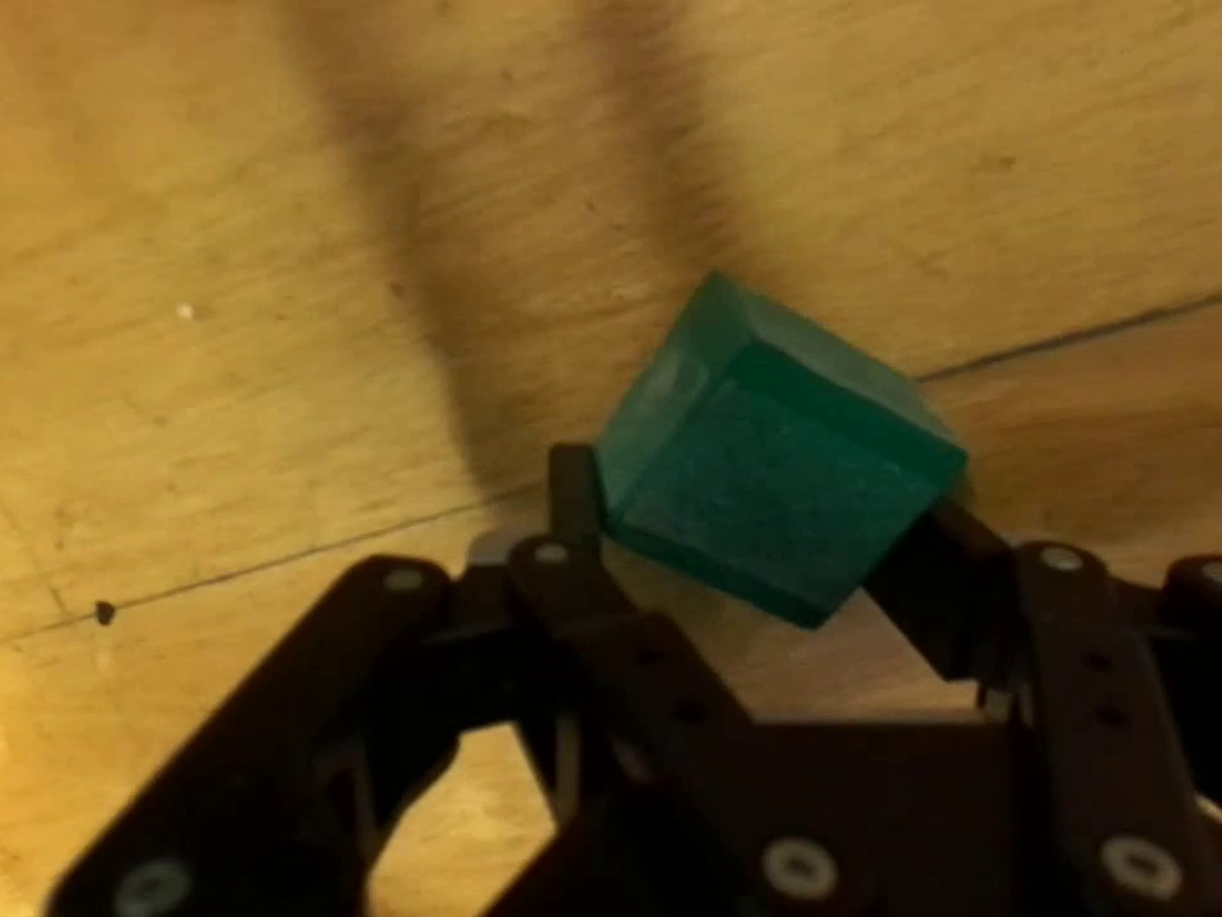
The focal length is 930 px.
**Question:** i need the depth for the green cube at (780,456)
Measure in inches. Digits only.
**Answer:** 5

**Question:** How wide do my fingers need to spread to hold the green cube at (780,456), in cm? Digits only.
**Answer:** 5

